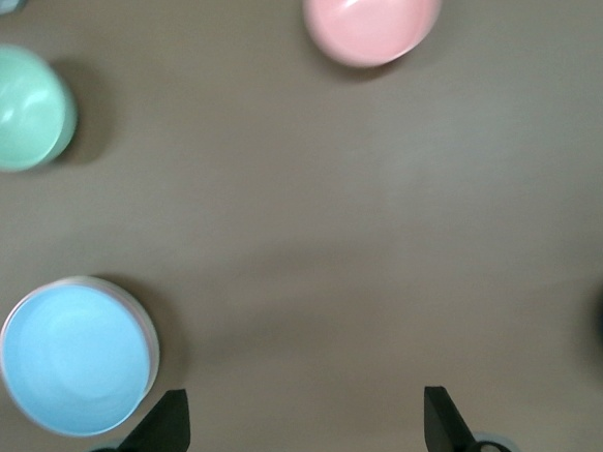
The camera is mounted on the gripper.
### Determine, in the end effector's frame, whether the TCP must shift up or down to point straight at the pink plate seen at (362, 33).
up

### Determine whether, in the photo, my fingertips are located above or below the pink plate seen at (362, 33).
below

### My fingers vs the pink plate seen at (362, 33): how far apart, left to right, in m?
0.048 to the right

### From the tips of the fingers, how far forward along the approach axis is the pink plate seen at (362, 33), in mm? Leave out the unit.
340

